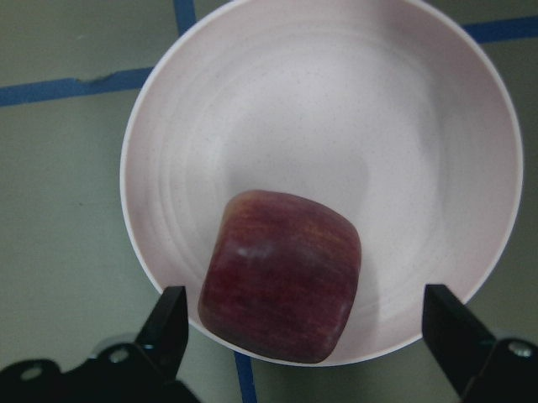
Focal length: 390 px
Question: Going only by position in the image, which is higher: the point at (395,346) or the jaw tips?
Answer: the jaw tips

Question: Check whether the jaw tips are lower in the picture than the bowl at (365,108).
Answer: yes

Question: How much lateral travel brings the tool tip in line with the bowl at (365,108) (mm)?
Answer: 33 millimetres to the right

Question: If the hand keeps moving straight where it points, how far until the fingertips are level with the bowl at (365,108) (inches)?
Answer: 2.4 inches

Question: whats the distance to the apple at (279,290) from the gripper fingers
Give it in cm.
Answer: 1.5 centimetres

